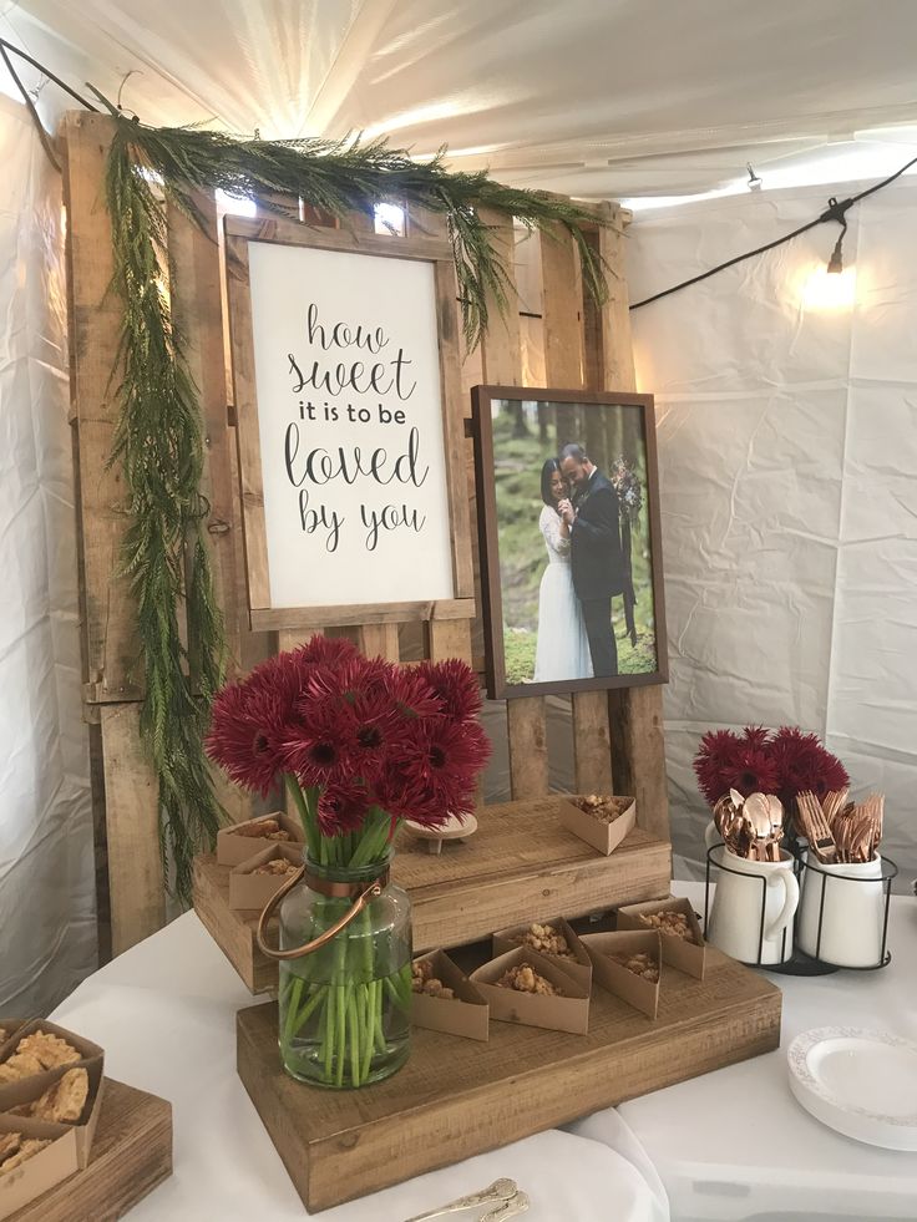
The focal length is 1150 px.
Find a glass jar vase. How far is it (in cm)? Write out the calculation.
Location: (344, 977)
Endpoints: (339, 1089), (349, 867)
Size in the image = √((349 - 339)² + (1089 - 867)²) = 222 px
Physical size ≈ 21.4 cm
Distance = focal length × physical size / size in the image = 1150 × 21.4 / 222 = 110.9 cm
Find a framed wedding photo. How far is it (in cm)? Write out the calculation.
Location: (570, 541)
Endpoints: (557, 391), (579, 690)
Size in the image = √((579 - 557)² + (690 - 391)²) = 300 px
Physical size ≈ 50.9 cm
Distance = focal length × physical size / size in the image = 1150 × 50.9 / 300 = 195.1 cm
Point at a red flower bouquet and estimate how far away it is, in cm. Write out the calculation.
Location: (349, 827)
Endpoints: (345, 1085), (353, 648)
Size in the image = √((353 - 345)² + (1085 - 648)²) = 437 px
Physical size ≈ 41.0 cm
Distance = focal length × physical size / size in the image = 1150 × 41.0 / 437 = 107.9 cm
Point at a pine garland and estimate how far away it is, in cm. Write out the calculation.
Location: (178, 412)
Endpoints: (178, 892), (328, 145)
Size in the image = √((328 - 178)² + (892 - 145)²) = 762 px
Physical size ≈ 112.5 cm
Distance = focal length × physical size / size in the image = 1150 × 112.5 / 762 = 169.8 cm
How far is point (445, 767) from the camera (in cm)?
104.4
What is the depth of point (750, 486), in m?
2.037
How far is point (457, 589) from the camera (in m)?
1.861
